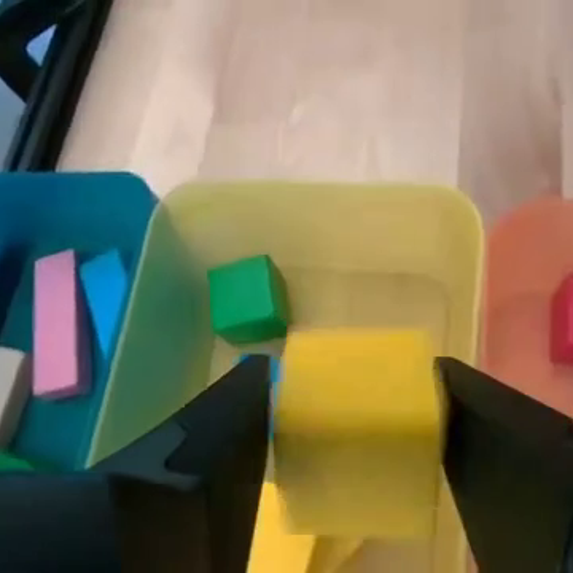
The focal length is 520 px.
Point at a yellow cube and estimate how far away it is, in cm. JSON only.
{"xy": [358, 400], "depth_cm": 9.0}
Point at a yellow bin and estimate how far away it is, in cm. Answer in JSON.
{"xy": [373, 247], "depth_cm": 22.8}
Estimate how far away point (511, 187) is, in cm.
24.6
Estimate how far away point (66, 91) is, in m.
0.329
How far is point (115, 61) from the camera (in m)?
0.341
